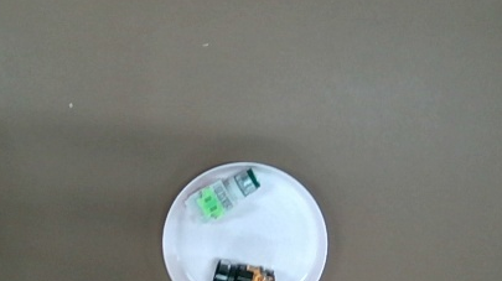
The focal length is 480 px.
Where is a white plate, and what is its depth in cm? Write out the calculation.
Position in the image: (274, 230)
Edges: (162, 243), (326, 243)
Apparent span = 326 − 162 = 164 px
Real span ≈ 18.7 cm
Depth = focal length × real span ÷ apparent span = 480 × 18.7 ÷ 164 = 54.7 cm
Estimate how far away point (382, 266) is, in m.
0.555
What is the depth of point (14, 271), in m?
0.569
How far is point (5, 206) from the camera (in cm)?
56.1
